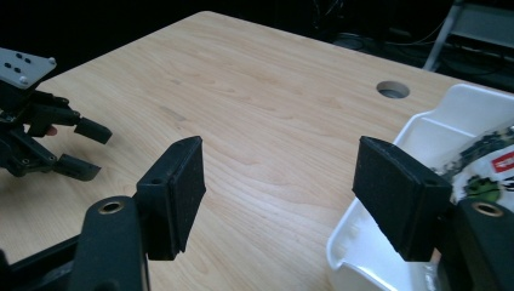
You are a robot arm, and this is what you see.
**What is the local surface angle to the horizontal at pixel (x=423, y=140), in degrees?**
77°

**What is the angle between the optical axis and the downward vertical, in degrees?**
43°

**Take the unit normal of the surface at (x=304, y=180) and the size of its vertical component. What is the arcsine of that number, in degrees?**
90°

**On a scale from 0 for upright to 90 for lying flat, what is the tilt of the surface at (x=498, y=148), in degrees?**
35°

